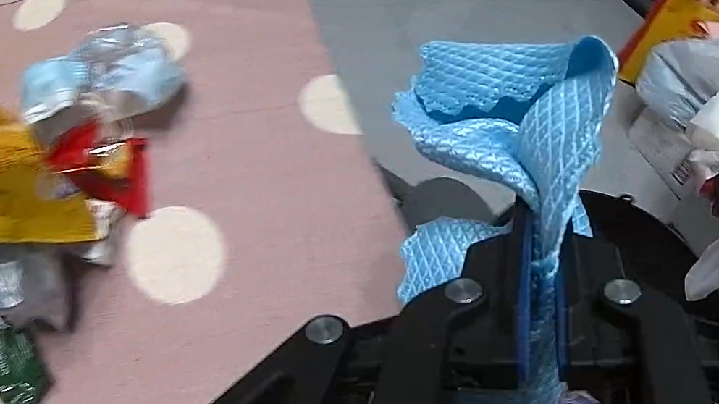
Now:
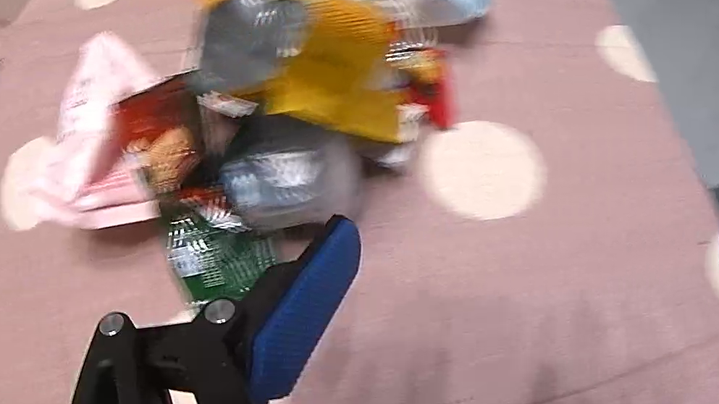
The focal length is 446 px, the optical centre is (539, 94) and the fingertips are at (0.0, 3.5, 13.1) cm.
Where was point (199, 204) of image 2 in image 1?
out of view
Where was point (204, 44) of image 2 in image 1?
out of view
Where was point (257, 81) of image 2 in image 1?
out of view
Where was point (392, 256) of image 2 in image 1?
[101, 348]
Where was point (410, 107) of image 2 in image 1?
[101, 204]
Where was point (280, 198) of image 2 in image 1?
[2, 302]
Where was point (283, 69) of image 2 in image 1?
out of view
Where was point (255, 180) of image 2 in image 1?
out of view
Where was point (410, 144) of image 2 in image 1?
[105, 239]
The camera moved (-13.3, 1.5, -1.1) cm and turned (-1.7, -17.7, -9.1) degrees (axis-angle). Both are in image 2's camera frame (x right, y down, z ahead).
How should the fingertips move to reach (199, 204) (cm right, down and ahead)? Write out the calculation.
Match in image 1: out of view, so can't triangulate
Depth: about 16.3 cm
Right of the camera: about -16.3 cm
Down from the camera: about 5.2 cm
Offset = (right, down, depth) - fingertips = (-16.3, 5.2, 16.3) - (0.0, 3.5, 13.1) = (-16.3, 1.7, 3.2) cm
Between the fingers? no
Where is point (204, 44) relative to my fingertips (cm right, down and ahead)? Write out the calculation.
Match in image 1: out of view, so can't triangulate
Depth: about 12.9 cm
Right of the camera: about -12.3 cm
Down from the camera: about -1.9 cm
Offset = (right, down, depth) - fingertips = (-12.3, -1.9, 12.9) - (0.0, 3.5, 13.1) = (-12.3, -5.4, -0.2) cm
Between the fingers? no
